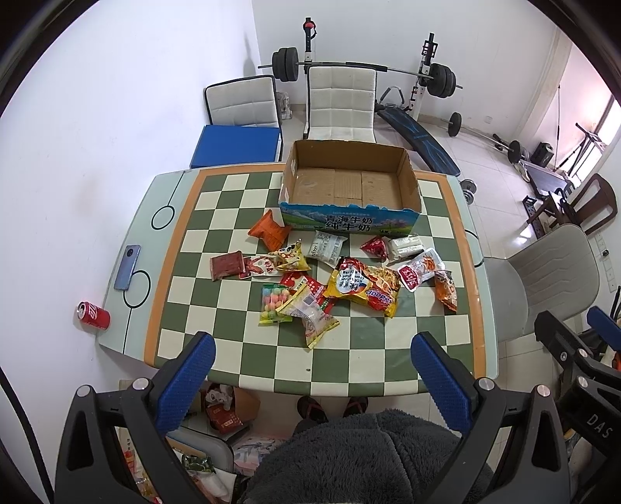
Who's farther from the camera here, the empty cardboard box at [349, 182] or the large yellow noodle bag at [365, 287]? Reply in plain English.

In this photo, of the empty cardboard box at [349, 182] and the large yellow noodle bag at [365, 287], the more distant one is the empty cardboard box.

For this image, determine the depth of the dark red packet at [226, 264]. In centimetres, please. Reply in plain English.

The estimated depth of the dark red packet at [226, 264] from the camera is 60.6 centimetres.

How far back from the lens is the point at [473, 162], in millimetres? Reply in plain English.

From where the picture was taken, the point at [473, 162] is about 1936 millimetres away.

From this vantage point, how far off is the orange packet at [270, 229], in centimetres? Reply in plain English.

The range from the camera to the orange packet at [270, 229] is 61.4 centimetres.

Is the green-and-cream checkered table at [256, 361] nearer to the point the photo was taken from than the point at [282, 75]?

Yes.

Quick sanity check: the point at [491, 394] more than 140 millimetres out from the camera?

No.

